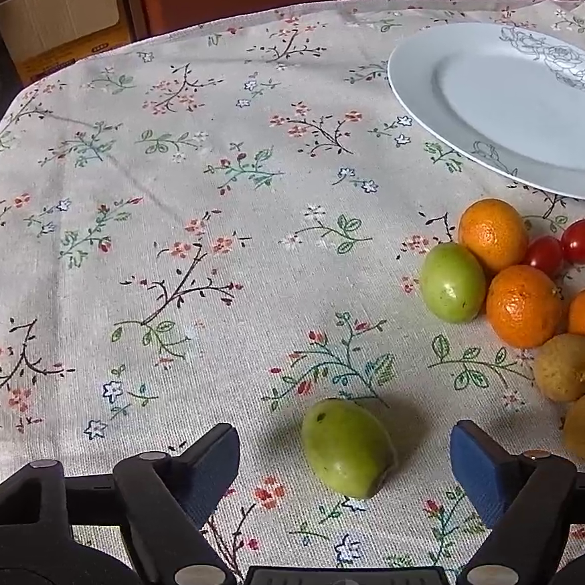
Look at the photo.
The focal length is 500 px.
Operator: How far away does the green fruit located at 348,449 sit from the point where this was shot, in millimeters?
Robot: 154 mm
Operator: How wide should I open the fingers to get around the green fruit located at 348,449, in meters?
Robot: 0.033 m
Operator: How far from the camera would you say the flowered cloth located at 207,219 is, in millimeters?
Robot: 238 mm
